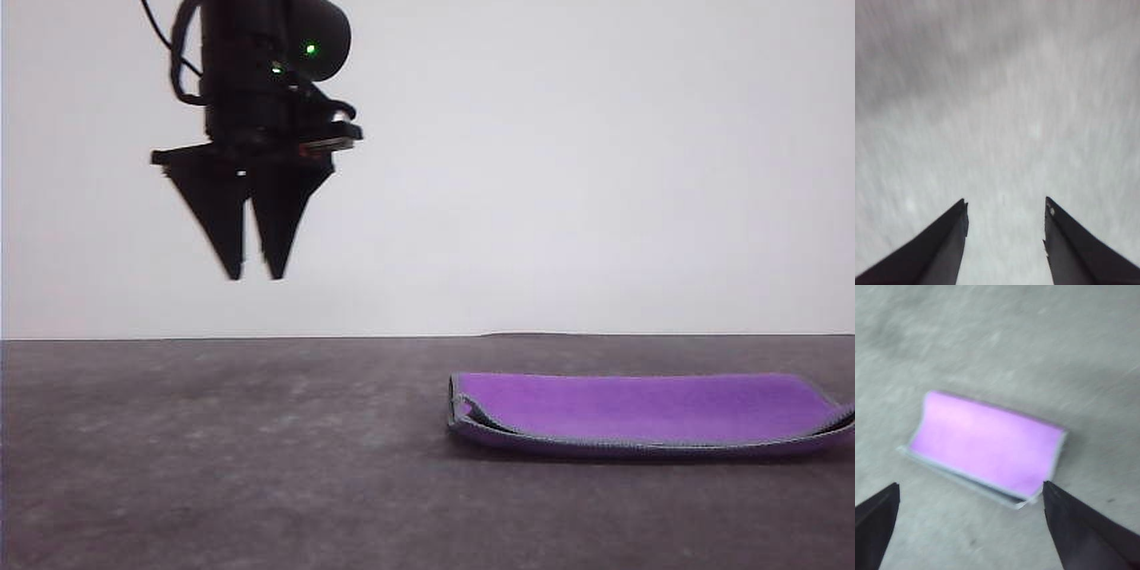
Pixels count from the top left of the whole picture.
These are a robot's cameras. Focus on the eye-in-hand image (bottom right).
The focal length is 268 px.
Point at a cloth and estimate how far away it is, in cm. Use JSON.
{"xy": [986, 446], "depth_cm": 40.8}
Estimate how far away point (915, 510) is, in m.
0.420
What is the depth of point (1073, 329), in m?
0.428
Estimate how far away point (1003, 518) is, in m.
0.374
